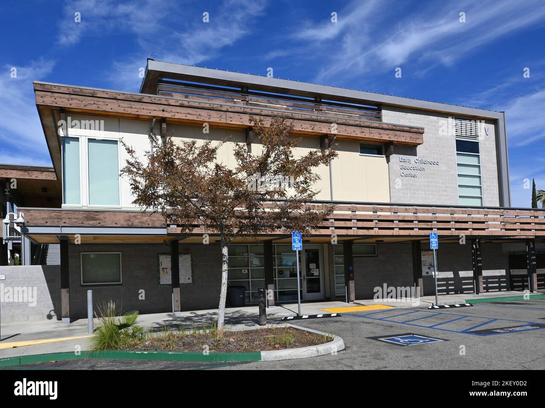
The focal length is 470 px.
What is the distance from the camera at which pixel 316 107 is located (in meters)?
22.6

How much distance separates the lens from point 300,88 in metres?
22.1

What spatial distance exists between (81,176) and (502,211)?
1884 centimetres

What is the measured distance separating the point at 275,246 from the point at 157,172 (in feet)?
36.4

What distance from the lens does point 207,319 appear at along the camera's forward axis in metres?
15.5

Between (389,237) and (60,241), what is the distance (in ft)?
43.5

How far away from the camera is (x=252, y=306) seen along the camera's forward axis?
1989cm

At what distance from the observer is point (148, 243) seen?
18496 millimetres

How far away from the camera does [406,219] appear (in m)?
19.9

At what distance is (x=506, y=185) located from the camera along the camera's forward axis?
85.1 feet

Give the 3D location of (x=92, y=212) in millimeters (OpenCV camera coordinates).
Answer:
(-5774, 267, 15086)

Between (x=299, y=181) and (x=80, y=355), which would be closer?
(x=80, y=355)

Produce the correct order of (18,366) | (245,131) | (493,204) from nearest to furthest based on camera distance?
(18,366) < (245,131) < (493,204)

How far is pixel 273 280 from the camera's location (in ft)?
63.2

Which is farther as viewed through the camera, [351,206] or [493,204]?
[493,204]

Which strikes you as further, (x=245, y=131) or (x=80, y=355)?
(x=245, y=131)

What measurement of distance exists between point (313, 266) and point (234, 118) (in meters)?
7.70

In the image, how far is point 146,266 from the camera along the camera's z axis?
18371 mm

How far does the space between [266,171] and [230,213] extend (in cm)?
135

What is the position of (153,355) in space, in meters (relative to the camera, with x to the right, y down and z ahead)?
(-2.44, 3.12, 9.65)

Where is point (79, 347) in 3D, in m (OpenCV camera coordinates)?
(-4.40, 3.27, 10.72)
